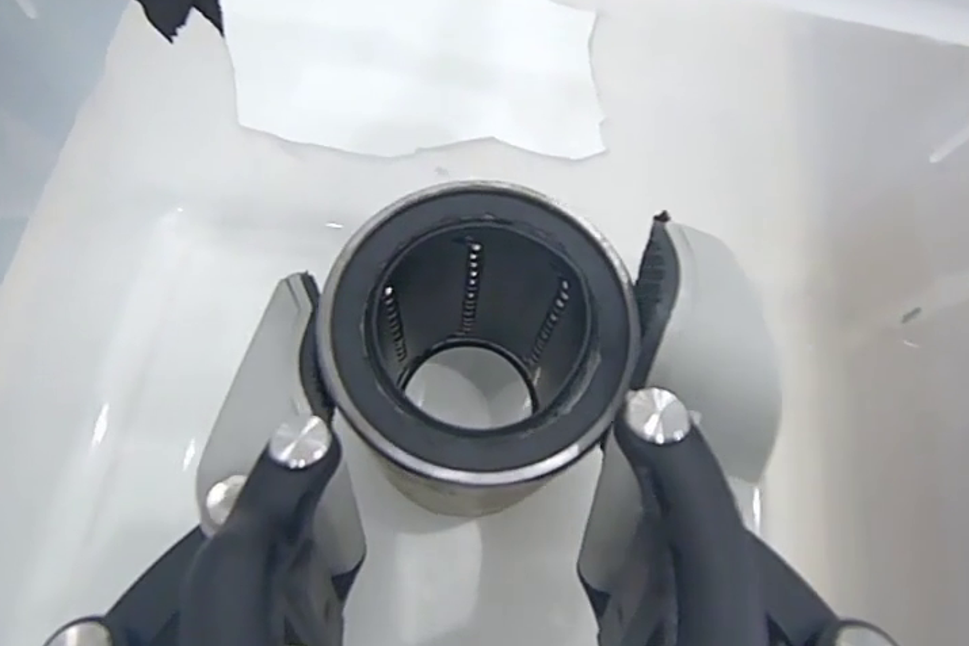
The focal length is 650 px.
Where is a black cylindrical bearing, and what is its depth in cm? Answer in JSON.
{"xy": [461, 264], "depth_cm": 12.4}
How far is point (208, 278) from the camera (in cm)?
17.3
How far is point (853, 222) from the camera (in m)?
0.14
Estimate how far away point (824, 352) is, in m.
0.16
